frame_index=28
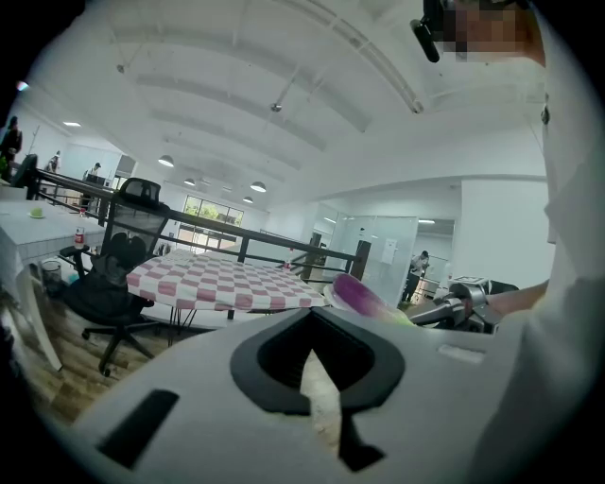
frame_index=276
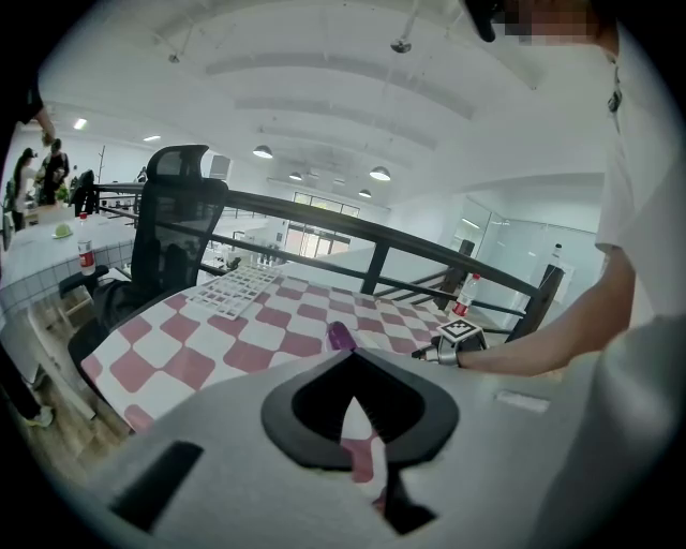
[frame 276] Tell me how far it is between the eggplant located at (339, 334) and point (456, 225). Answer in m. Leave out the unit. 3.80
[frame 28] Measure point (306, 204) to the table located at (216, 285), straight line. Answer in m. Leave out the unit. 4.07
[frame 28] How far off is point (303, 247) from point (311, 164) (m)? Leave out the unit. 3.77
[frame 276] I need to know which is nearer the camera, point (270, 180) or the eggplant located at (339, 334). eggplant located at (339, 334)
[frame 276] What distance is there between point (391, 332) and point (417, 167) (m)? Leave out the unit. 5.30
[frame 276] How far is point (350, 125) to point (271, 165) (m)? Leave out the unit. 3.30
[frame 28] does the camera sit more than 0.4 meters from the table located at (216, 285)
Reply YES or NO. YES.
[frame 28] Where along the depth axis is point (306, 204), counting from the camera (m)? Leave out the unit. 4.46
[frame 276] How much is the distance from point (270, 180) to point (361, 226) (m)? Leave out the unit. 6.72
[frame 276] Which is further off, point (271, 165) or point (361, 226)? point (271, 165)
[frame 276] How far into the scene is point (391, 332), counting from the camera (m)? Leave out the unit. 0.48
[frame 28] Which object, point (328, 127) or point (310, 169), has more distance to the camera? point (310, 169)
